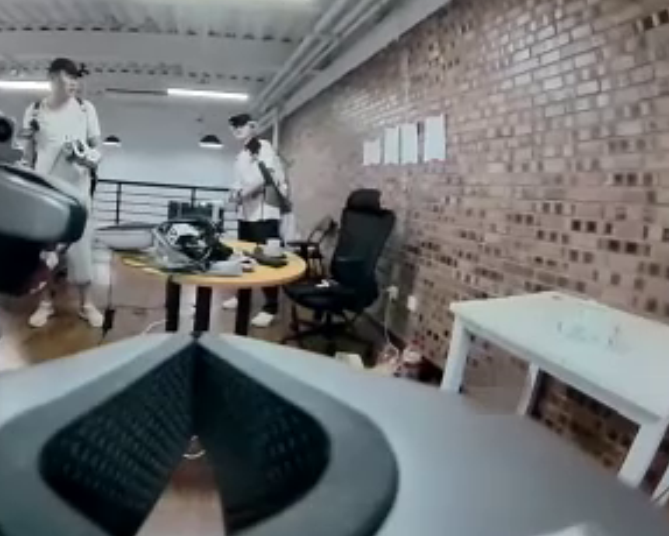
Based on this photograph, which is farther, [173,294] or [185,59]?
[185,59]

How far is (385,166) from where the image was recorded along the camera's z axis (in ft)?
9.297

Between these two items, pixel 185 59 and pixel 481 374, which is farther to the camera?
pixel 185 59

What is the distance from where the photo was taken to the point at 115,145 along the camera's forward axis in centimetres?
395.3

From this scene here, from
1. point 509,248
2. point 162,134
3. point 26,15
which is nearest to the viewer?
point 509,248

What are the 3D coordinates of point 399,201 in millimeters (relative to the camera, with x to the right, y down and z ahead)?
(488, -469, 2692)

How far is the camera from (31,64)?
3.040 m

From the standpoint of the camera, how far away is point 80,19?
2500 millimetres

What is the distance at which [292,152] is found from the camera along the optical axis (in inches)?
208.18

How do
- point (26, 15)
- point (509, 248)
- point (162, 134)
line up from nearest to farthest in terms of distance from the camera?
point (509, 248)
point (26, 15)
point (162, 134)

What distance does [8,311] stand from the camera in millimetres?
1875

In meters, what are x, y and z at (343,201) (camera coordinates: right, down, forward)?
(0.107, -0.647, 3.591)

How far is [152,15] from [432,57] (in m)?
2.864

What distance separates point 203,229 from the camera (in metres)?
1.420

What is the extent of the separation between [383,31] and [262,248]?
6.993ft

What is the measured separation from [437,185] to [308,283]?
104.1cm

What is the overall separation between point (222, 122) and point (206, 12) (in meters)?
1.728

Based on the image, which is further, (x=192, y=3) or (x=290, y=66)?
(x=290, y=66)

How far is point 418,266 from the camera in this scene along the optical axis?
2.512 metres

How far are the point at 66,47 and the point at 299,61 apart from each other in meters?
2.905

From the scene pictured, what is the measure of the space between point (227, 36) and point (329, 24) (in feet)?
5.430

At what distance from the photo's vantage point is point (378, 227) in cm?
243.2

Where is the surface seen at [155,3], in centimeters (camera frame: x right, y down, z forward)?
(-158.3, -255.5, 245.7)
